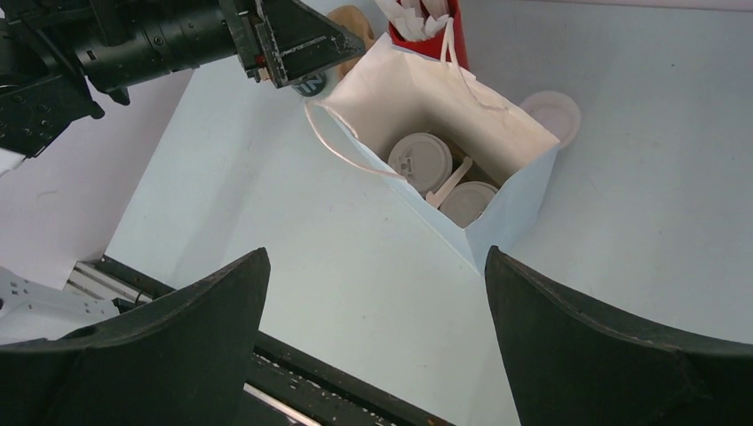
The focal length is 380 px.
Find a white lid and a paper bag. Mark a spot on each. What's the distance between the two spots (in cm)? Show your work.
White lid: at (419, 160), depth ≈ 52.5 cm
Paper bag: at (403, 95), depth ≈ 48.6 cm
Offset in the image plane ≈ 8.1 cm
Depth offset = 52.5 − 48.6 = 3.9 cm
Distance = √(offset in the image plane² + depth offset²) = √(8.1² + 3.9²) = 9.0 cm
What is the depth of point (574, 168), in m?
0.574
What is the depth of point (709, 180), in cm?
51.6
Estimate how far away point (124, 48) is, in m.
0.262
